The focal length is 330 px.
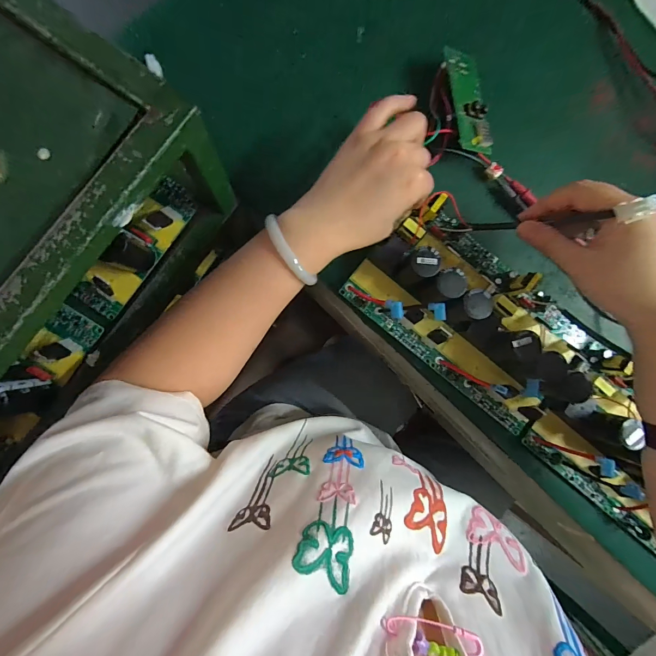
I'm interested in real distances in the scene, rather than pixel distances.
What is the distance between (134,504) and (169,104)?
22.5 cm

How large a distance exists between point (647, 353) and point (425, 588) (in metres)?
0.235

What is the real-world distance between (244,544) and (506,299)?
31.3cm

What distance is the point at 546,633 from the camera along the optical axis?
206 mm

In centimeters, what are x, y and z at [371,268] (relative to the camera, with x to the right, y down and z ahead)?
(4.6, -6.3, 35.2)

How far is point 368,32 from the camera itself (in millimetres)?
367

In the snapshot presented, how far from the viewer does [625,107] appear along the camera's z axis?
374mm

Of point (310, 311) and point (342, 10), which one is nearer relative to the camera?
point (342, 10)

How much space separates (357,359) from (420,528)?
0.306 metres

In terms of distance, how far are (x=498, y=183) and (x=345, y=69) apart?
0.684 ft

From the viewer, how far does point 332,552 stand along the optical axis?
0.183 meters

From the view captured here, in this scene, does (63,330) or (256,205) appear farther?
(256,205)

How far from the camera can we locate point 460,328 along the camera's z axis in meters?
0.355

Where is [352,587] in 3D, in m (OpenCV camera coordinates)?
(0.013, 0.142, 0.184)

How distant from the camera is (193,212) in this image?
0.318 metres

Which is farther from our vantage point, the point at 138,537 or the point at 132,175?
the point at 132,175

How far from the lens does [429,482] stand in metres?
0.258

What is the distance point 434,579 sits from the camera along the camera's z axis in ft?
0.709

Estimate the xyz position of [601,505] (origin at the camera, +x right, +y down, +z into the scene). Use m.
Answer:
(0.293, 0.191, 0.359)

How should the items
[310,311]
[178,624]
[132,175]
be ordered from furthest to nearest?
[310,311] > [132,175] > [178,624]

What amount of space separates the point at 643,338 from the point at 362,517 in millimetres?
247

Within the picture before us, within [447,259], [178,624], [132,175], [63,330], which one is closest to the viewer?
[178,624]

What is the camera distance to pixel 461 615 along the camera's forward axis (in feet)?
0.659
